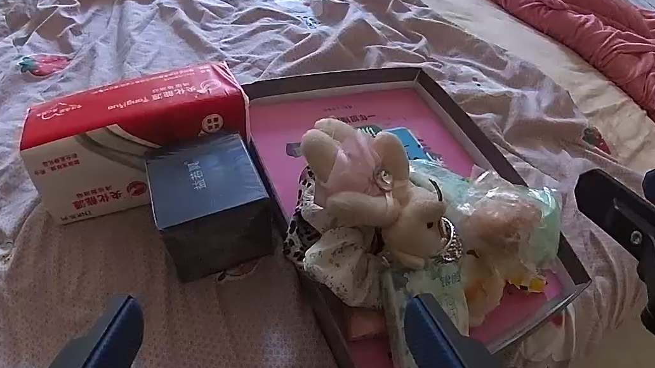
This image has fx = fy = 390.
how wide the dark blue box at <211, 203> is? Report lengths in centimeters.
About 7.3 cm
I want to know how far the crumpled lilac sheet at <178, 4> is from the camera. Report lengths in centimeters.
About 54.5 cm
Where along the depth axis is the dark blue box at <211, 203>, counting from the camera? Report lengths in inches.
About 9.5 in
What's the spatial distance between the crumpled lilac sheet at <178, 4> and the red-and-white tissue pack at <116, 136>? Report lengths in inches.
About 15.2 in
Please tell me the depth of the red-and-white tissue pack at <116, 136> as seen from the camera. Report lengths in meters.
About 0.260 m
